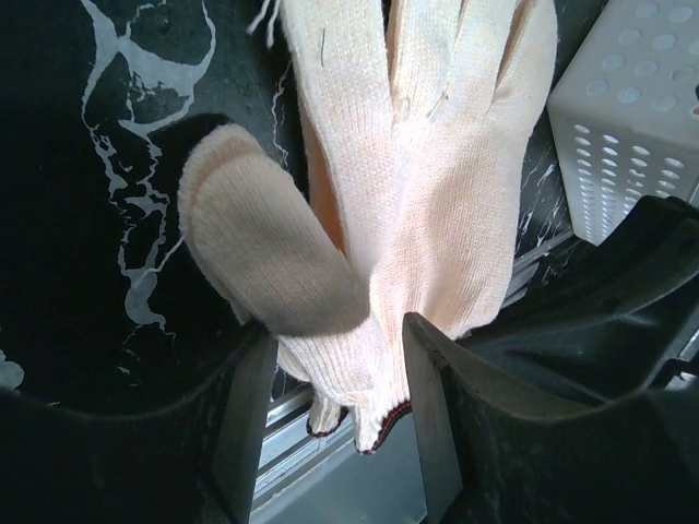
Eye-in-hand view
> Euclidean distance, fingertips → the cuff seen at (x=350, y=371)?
2.0cm
